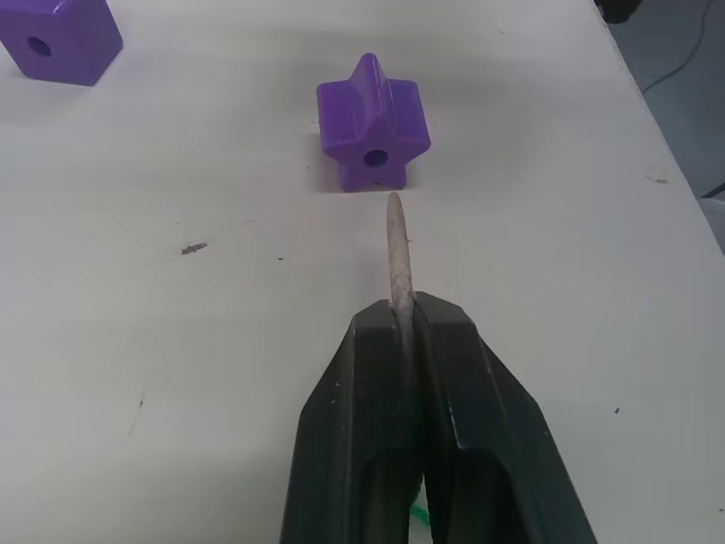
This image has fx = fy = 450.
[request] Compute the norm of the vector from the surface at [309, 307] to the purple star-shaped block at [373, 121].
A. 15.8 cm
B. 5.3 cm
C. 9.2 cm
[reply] B.
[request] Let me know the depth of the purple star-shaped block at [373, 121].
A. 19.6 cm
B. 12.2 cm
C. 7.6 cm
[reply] B.
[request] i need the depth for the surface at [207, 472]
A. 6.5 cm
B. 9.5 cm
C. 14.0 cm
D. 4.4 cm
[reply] B.
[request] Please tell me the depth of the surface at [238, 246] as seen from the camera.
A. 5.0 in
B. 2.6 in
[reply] A.
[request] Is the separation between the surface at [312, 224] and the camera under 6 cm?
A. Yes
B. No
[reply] B.
